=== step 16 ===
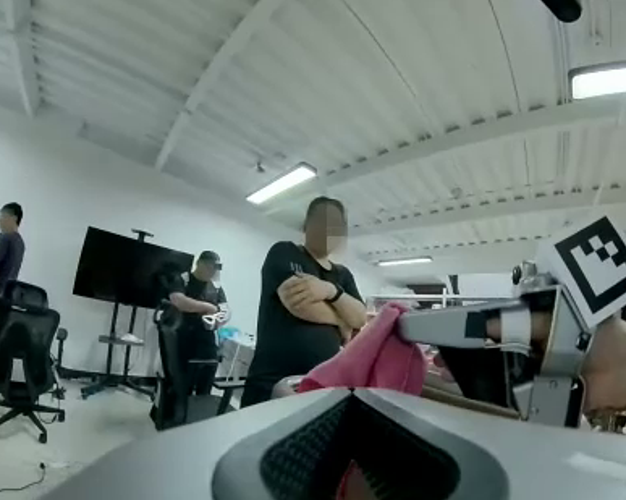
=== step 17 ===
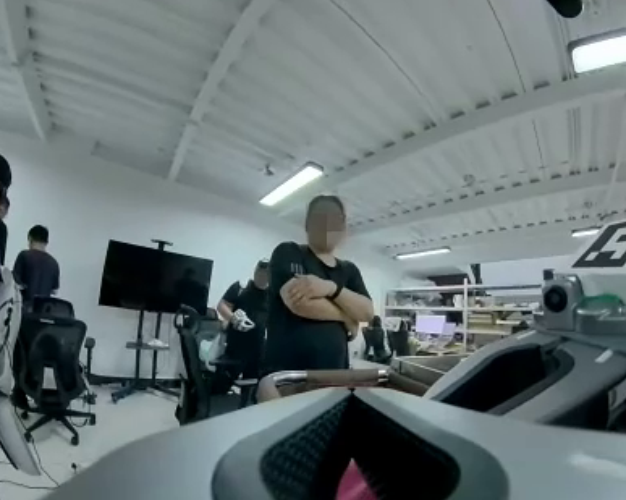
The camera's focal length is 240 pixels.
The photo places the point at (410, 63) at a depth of 172cm.
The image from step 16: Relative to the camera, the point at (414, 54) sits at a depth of 158cm.
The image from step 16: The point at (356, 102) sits 218cm from the camera.
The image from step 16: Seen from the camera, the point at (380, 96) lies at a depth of 205cm.
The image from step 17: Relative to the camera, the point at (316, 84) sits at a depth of 211cm.
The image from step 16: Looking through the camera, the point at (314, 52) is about 178cm away.
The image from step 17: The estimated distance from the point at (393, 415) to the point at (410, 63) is 246cm.
